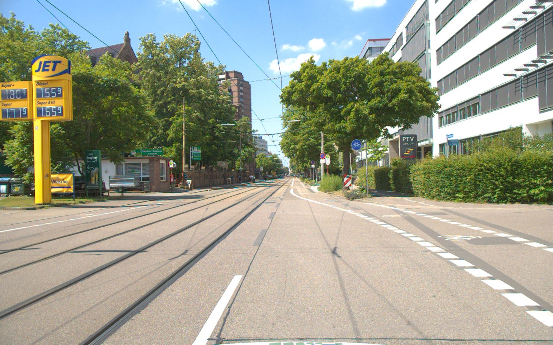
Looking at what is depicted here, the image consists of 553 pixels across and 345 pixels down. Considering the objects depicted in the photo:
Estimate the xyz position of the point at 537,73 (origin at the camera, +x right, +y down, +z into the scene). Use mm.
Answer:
(15783, -5624, 28580)

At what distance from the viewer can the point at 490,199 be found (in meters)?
19.4

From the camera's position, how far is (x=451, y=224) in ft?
42.8

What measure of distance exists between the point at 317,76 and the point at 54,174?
17.7 m

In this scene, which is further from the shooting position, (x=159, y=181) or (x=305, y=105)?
(x=159, y=181)

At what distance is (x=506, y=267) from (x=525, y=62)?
88.9 feet

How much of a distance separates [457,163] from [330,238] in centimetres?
1194

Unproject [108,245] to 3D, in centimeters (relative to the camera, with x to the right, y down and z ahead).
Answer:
(-405, 169, 1091)

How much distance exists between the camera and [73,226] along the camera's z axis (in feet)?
52.2

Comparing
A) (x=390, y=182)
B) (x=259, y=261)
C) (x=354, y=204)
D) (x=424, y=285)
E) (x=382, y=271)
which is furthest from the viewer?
(x=390, y=182)

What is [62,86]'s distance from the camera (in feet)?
84.4

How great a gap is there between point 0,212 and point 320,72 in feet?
67.0

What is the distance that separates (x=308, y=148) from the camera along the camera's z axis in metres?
65.3

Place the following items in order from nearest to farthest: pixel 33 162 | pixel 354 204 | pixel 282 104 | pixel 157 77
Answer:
1. pixel 354 204
2. pixel 33 162
3. pixel 282 104
4. pixel 157 77

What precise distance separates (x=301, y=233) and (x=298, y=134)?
5909 centimetres

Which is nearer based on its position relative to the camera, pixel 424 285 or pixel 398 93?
pixel 424 285

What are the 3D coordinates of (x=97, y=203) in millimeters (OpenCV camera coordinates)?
(-11857, 2110, 30041)

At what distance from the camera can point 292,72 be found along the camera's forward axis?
3281cm

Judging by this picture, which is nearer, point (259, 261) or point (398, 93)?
point (259, 261)

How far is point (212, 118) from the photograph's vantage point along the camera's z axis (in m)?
71.2

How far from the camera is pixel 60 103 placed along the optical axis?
2570cm

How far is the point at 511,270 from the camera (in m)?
7.04

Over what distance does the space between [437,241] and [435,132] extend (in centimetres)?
4205
